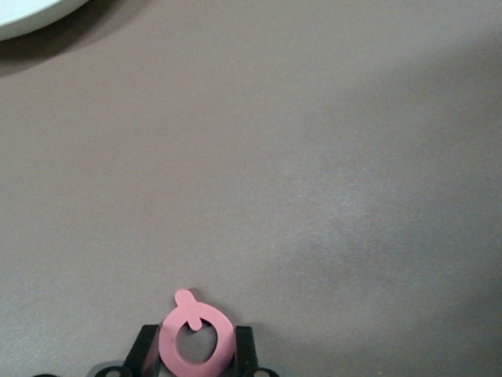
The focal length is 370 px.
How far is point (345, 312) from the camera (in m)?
0.16
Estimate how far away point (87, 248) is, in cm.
17.3
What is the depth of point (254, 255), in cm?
16.9
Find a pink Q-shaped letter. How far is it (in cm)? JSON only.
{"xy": [190, 311], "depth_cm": 16.0}
